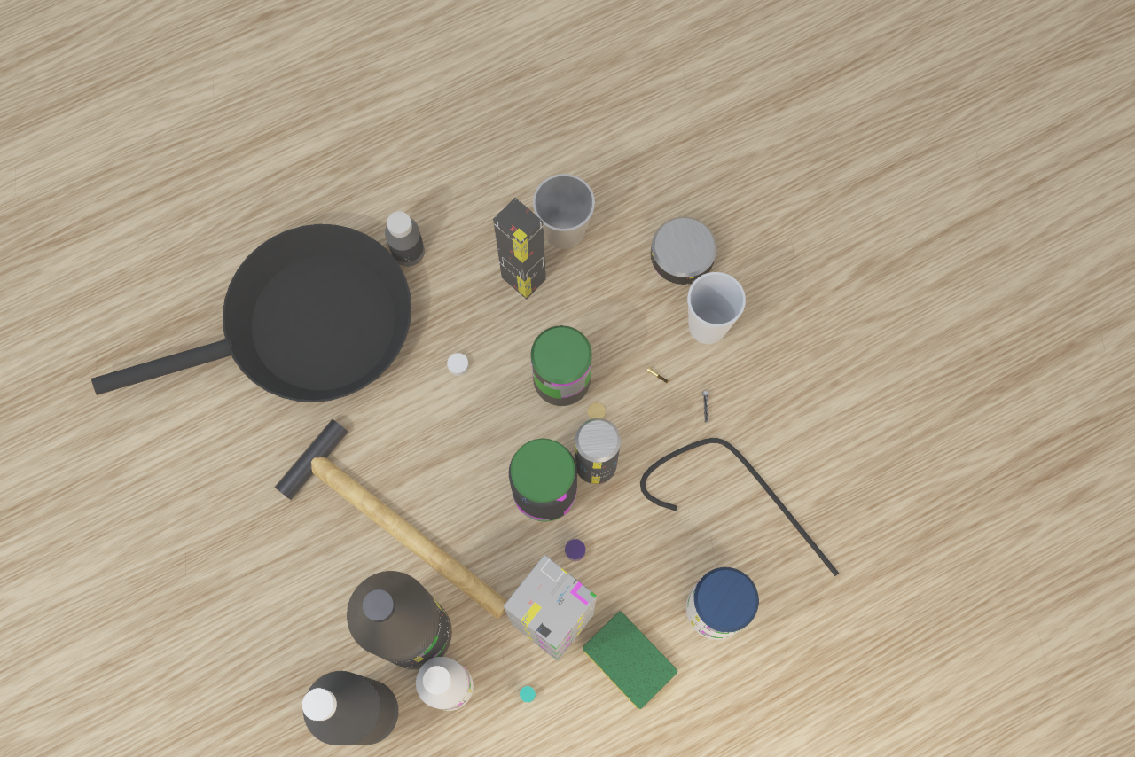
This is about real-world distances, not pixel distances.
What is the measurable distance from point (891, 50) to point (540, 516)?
0.820 m

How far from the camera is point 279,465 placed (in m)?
1.575

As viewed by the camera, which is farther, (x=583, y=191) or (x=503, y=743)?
(x=583, y=191)

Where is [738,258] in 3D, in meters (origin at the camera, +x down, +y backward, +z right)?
(-0.159, -1.652, 0.226)

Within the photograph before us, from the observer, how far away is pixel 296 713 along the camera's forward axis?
1.490 metres

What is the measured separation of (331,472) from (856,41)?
931mm

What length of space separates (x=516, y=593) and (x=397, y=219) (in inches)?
20.44

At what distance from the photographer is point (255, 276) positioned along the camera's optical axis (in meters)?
1.622

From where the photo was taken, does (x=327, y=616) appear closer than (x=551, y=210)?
Yes

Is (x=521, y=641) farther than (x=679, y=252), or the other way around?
(x=679, y=252)

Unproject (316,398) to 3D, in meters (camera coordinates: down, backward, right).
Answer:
(0.025, -1.560, -0.314)

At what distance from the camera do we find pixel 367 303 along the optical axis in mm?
1631

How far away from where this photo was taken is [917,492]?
156.3cm

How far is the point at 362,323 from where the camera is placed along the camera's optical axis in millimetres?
1623

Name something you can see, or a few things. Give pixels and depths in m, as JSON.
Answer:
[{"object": "cap", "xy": [575, 550], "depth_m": 1.526}, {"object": "bottle", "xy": [349, 709], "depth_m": 1.269}]

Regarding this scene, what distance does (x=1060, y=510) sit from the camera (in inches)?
61.28

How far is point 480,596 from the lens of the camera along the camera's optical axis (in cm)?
150.4

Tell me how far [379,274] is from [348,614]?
518 mm
